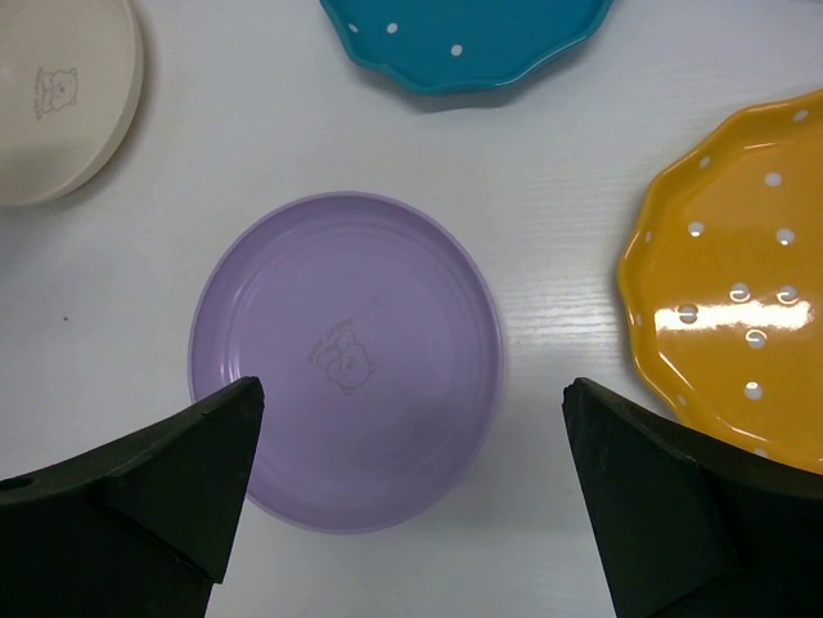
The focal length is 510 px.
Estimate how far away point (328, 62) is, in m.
0.34
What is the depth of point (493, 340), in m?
0.29
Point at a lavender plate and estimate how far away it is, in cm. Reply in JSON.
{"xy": [347, 301], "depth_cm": 31.7}
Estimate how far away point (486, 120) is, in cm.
30.6
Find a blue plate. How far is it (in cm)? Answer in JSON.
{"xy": [439, 45], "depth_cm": 30.8}
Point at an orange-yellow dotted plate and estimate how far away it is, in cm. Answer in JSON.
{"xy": [722, 276], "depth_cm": 25.9}
